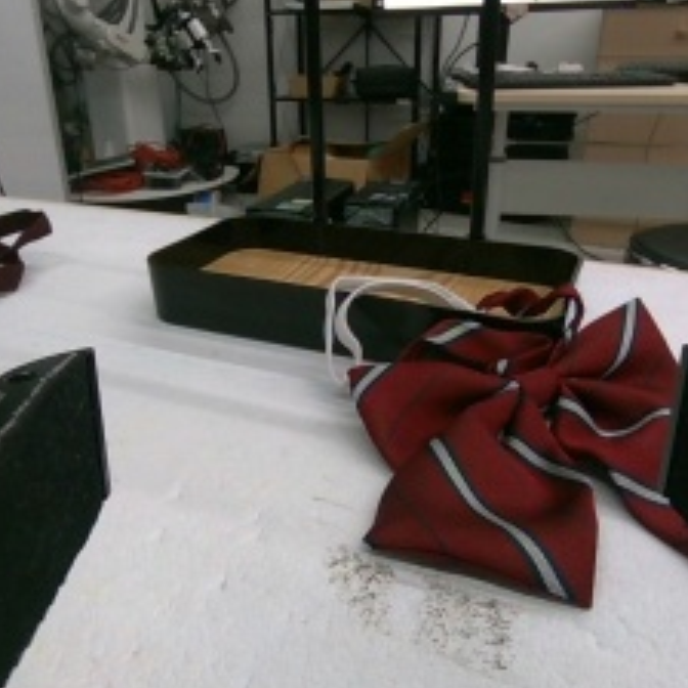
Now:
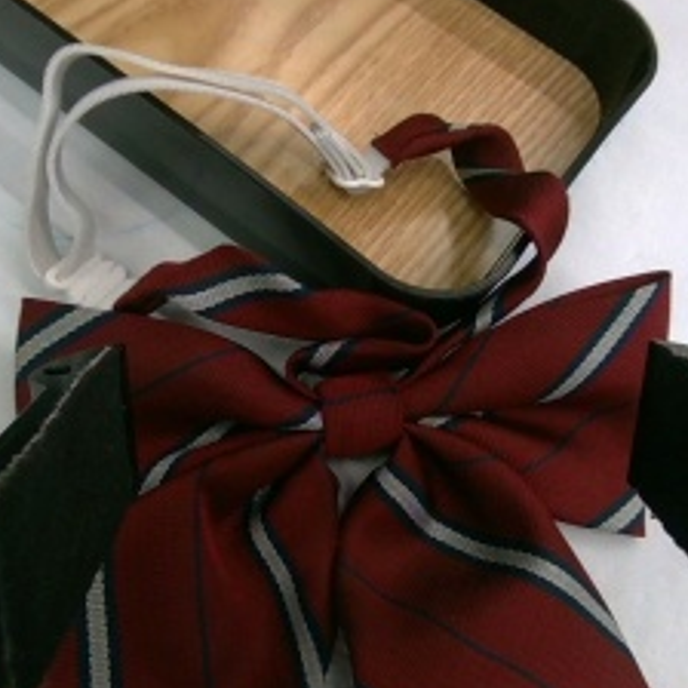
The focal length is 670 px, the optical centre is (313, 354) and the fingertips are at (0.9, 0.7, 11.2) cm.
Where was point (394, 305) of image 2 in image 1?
[526, 333]
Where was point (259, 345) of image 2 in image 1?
[472, 362]
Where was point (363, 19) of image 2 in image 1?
[432, 276]
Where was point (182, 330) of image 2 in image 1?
[431, 363]
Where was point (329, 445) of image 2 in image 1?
[528, 394]
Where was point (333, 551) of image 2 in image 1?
[557, 440]
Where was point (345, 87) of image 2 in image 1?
[446, 285]
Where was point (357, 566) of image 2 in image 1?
[574, 439]
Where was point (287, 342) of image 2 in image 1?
[484, 360]
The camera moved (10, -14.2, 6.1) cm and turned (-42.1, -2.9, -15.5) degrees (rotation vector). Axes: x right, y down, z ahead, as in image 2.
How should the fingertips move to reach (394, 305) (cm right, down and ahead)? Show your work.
Match in image 1: (526, 333)
Lens distortion: small
With the camera's turn undone = (526, 333) rotated by (42.1, 2.9, 15.5) degrees = (725, -186)
Disparity in y = -186 − 305 = -491 px
Pixels from centre = -186 − 354 = -540 px
Depth = (focal length × move down − pixels from centre × move ahead) ÷ disparity = (670 × (-14.2) − (-540) × 6.1) ÷ (-491) = (-9514 − (-3294)) ÷ (-491) = -6220 ÷ (-491) = 12.7 cm
Right of the camera = (x − centre x) × depth ÷ focal length = (394 − 313) × 12.7 ÷ 670 = 1.5 cm
Down from the camera = (y − centre y) × depth ÷ focal length = (305 − 354) × 12.7 ÷ 670 = -0.9 cm
From the fingertips = (right, down, depth) − fingertips = (1.5, -0.9, 12.7) − (0.9, 0.7, 11.2) = (0.6, -1.6, 1.5) cm
Would the fingertips close on that exact spot? no
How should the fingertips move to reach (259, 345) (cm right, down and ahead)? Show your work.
Match in image 1: (472, 362)
Lens distortion: small
With the camera's turn undone = (472, 362) rotated by (42.1, 2.9, 15.5) degrees = (635, -160)
Disparity in y = -160 − 345 = -505 px
Pixels from centre = -160 − 354 = -514 px
Depth = (focal length × move down − pixels from centre × move ahead) ÷ disparity = (670 × (-14.2) − (-514) × 6.1) ÷ (-505) = (-9514 − (-3135.4)) ÷ (-505) = -6378.6 ÷ (-505) = 12.6 cm
Right of the camera = (x − centre x) × depth ÷ focal length = (259 − 313) × 12.6 ÷ 670 = -1.0 cm
Down from the camera = (y − centre y) × depth ÷ focal length = (345 − 354) × 12.6 ÷ 670 = -0.2 cm
From the fingertips = (right, down, depth) − fingertips = (-1.0, -0.2, 12.6) − (0.9, 0.7, 11.2) = (-1.9, -0.9, 1.4) cm
Would the fingertips close on that exact spot? no
